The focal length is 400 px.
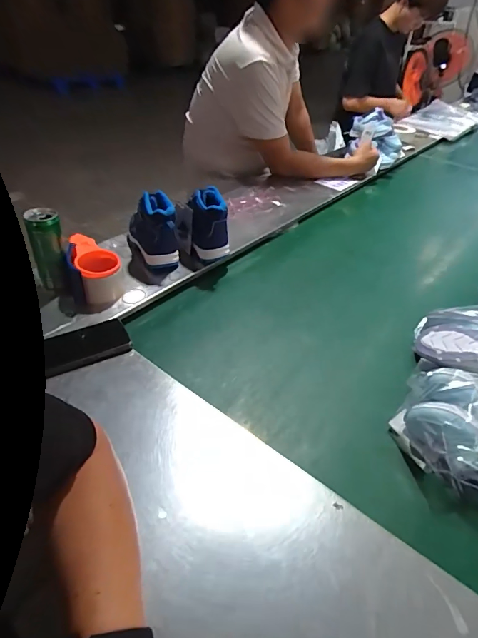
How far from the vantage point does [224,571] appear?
41.4cm

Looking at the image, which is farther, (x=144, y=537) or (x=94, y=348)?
(x=94, y=348)

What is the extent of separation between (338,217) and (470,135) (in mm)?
1432

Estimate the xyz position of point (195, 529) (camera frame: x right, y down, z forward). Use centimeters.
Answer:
(-4.9, 23.7, 44.9)

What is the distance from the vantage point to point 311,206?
117.2cm

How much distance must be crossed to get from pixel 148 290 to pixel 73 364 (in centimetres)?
23.1

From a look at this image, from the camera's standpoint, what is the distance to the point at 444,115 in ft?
6.91

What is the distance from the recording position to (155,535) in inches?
17.17

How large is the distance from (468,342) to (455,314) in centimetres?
9.0

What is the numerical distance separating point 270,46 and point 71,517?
1310 millimetres

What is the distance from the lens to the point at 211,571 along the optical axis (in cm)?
41.3

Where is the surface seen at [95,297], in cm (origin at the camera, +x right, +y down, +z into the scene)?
(-27.1, -4.0, 75.1)

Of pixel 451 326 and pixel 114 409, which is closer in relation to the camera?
pixel 114 409

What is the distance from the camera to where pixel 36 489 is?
0.39 meters

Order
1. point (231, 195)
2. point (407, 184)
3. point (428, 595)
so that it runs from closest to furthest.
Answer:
point (428, 595), point (231, 195), point (407, 184)

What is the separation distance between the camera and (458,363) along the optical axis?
2.141 feet

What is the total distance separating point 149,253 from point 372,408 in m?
0.52

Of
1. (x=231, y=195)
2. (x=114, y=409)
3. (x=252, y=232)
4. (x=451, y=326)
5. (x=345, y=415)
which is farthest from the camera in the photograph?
(x=231, y=195)

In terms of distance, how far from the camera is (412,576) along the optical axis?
42.2cm

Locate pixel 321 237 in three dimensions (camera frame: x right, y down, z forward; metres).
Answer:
(0.226, -0.224, 1.094)

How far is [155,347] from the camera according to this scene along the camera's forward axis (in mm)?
699

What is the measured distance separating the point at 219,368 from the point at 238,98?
0.94 meters

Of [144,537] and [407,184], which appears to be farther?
[407,184]
